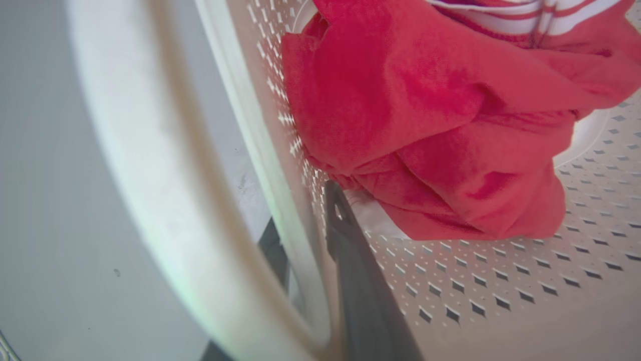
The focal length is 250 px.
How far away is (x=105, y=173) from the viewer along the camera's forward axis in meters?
0.354

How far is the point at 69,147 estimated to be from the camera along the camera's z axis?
348 mm

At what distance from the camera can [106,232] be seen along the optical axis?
0.376 metres

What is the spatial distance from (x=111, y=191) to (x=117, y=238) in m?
0.077

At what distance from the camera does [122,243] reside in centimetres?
38.2

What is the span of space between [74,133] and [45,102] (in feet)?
0.201

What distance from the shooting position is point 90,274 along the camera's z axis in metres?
0.377

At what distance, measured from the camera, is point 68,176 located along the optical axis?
355 millimetres

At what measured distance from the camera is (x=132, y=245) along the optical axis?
0.383 metres

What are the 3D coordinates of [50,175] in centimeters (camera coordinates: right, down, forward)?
(-40.4, 0.4, 35.2)

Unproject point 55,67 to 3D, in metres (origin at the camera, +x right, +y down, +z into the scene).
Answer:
(-0.376, -0.150, 0.329)

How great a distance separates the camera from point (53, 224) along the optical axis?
0.364 meters

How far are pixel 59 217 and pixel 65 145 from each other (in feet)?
0.375

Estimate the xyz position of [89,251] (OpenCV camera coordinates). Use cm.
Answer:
(-36.3, 12.6, 37.5)

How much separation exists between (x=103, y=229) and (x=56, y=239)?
78mm

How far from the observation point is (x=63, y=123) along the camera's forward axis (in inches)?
13.46
